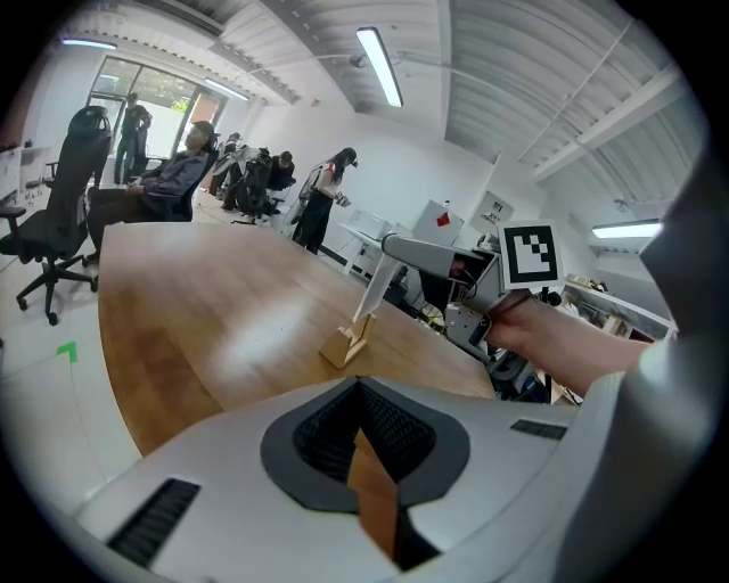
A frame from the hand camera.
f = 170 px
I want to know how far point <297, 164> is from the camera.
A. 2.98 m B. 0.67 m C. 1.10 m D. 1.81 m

A. 2.98 m

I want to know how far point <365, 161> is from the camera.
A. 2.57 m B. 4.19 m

A. 2.57 m

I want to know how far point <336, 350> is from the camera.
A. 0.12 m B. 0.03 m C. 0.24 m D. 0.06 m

C. 0.24 m

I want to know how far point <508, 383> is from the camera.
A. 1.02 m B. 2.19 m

A. 1.02 m

